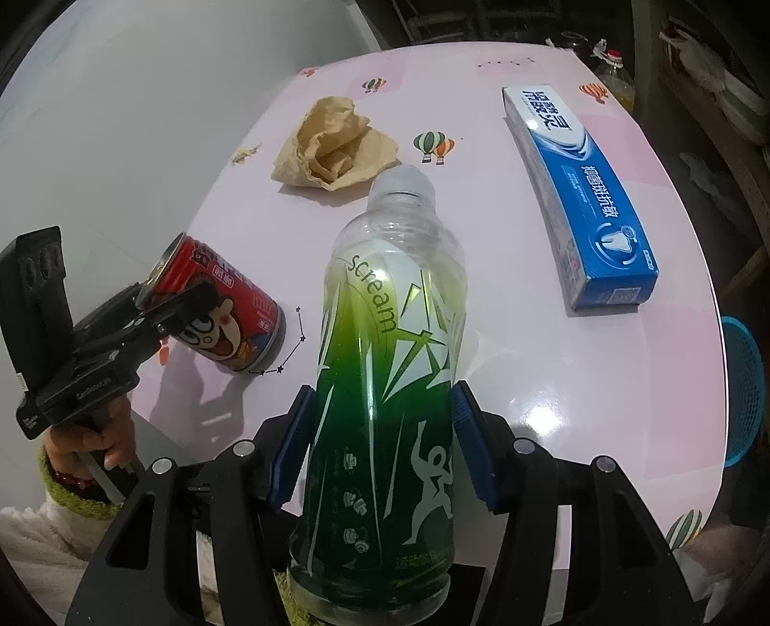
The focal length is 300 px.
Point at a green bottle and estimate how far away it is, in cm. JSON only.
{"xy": [389, 385], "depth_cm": 10.0}
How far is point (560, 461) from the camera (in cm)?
7.3
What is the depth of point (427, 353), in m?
0.108
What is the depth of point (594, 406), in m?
0.116
